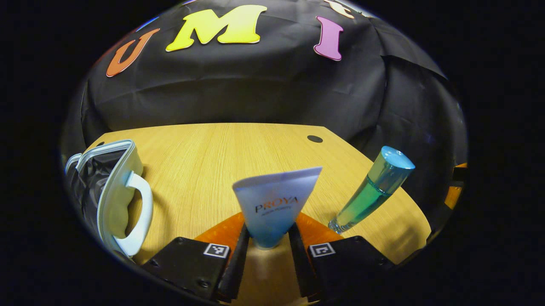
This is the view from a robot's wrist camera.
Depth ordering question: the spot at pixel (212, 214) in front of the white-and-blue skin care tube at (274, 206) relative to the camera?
No.
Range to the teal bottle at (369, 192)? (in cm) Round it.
~10 centimeters.
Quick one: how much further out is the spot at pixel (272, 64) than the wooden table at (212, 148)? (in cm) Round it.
~7 centimeters.
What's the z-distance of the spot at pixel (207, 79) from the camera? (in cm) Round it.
~35 centimeters.
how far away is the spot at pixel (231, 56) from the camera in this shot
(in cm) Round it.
~32 centimeters.
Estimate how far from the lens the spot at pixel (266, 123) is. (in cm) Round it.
~49 centimeters.
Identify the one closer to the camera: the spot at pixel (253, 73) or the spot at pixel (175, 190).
The spot at pixel (175, 190).
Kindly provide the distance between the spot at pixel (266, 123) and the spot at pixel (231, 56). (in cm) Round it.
~31 centimeters.
